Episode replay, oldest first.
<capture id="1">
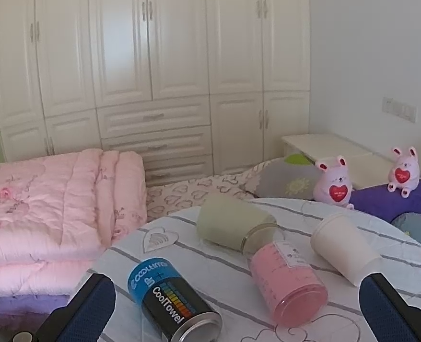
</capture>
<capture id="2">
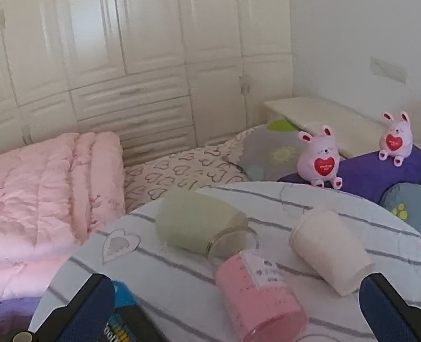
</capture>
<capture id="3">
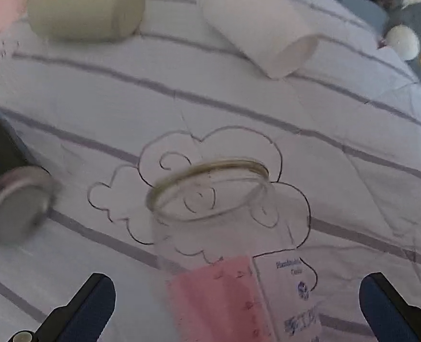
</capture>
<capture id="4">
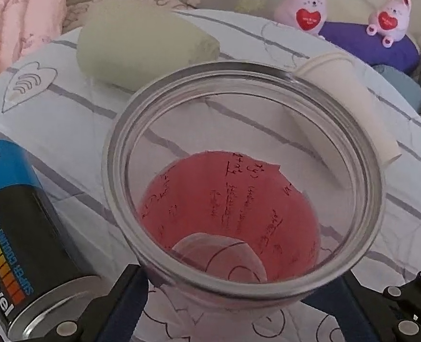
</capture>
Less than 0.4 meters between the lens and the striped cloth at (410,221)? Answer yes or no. yes
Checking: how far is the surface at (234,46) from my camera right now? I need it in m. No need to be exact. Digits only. 0.3
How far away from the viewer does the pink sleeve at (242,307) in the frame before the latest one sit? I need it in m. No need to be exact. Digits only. 0.1
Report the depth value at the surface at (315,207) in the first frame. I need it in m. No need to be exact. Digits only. 0.5
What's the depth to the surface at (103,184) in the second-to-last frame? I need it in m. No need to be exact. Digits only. 0.2
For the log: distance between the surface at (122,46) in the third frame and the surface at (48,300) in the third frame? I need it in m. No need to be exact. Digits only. 0.2
